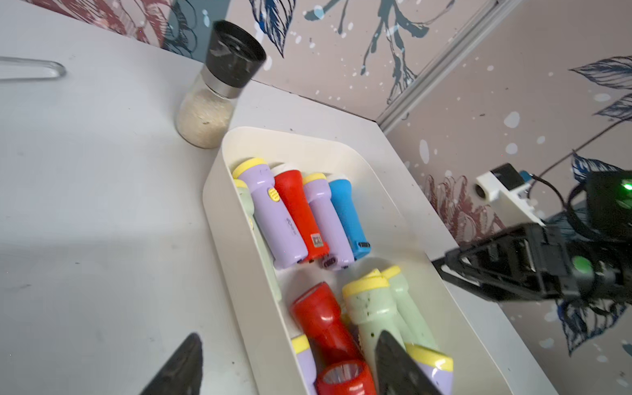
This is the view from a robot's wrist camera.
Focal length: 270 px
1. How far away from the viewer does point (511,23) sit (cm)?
67.3 centimeters
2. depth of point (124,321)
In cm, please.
19.1 centimeters
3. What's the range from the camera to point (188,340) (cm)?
8.6 centimeters
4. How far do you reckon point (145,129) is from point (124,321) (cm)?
19.8 centimeters
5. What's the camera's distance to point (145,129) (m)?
0.293 meters
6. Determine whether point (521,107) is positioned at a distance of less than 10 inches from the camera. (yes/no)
No
